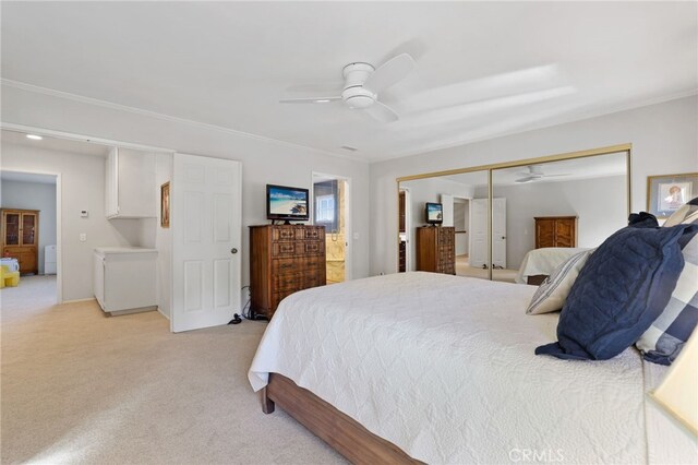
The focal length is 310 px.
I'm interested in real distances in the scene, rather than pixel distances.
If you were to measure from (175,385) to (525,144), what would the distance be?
448 cm

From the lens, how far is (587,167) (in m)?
3.55

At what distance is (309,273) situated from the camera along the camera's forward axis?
436 centimetres

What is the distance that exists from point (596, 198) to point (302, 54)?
11.3 feet

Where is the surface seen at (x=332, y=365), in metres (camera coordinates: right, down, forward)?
(-0.08, 0.66, 1.56)

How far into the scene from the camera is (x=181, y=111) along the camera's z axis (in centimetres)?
344

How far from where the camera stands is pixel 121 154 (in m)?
4.58

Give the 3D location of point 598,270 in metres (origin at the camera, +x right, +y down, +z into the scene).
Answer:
(0.87, 0.13, 1.09)

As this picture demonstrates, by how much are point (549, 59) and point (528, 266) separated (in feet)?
8.13

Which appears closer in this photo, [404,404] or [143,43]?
[404,404]

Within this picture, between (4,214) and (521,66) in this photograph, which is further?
(4,214)

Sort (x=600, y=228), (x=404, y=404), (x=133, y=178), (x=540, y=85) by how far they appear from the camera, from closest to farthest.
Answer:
(x=404, y=404) < (x=540, y=85) < (x=600, y=228) < (x=133, y=178)

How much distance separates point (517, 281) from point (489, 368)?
11.3ft

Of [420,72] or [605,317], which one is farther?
[420,72]

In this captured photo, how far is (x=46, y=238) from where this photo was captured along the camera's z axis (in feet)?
26.9

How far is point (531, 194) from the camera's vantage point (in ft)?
13.1

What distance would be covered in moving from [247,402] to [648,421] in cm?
210

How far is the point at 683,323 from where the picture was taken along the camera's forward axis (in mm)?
882

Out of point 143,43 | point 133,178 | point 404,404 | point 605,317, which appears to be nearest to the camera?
point 605,317

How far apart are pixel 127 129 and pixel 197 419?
3.01 m

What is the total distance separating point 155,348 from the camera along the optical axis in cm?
310

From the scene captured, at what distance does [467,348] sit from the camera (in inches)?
45.7

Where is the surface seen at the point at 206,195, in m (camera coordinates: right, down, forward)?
(-1.73, -0.44, 3.80)
